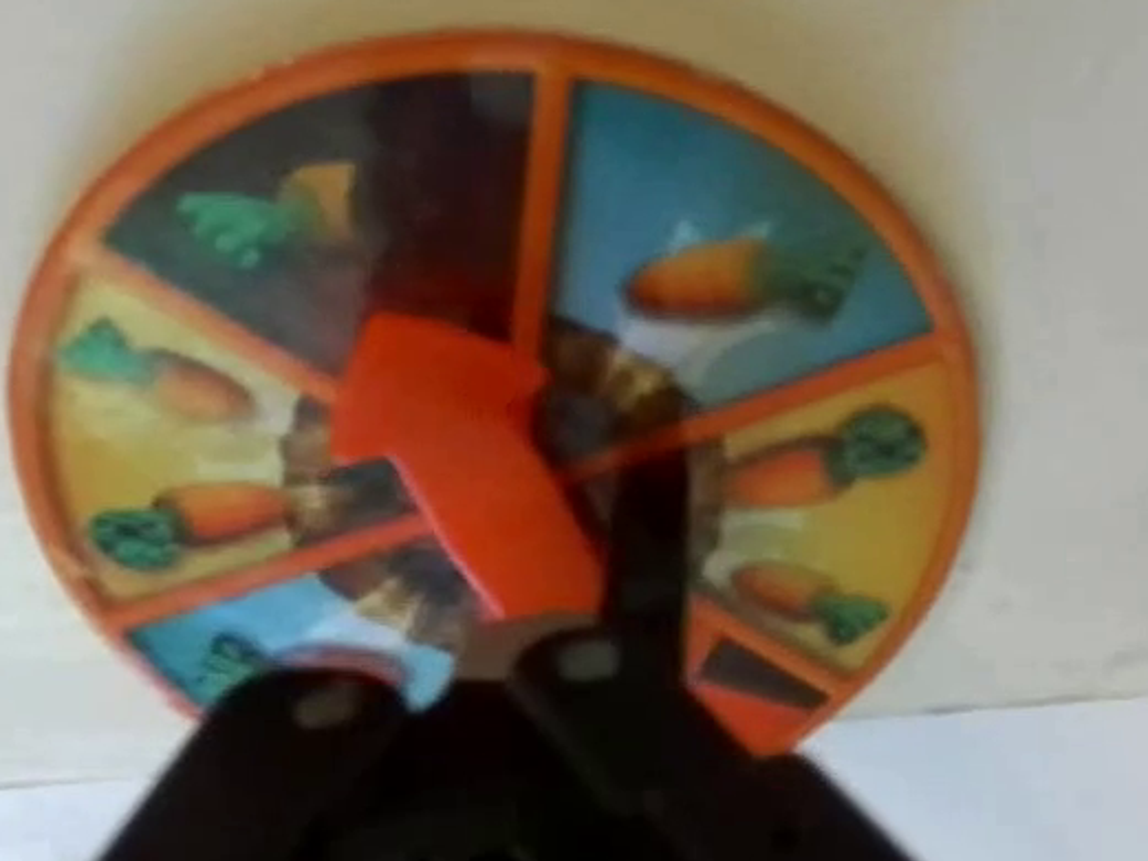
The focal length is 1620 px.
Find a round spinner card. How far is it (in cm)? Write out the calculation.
Pixel: (468, 212)
Edge pixels: (15, 343), (975, 417)
Apparent size = √((975 - 15)² + (417 - 343)²) = 963 px
Actual size ≈ 9.4 cm
Depth = focal length · actual size / apparent size = 1620 · 9.4 / 963 = 15.8 cm
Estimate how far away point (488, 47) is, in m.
0.142
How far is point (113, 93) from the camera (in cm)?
14.4
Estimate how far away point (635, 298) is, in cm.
15.5
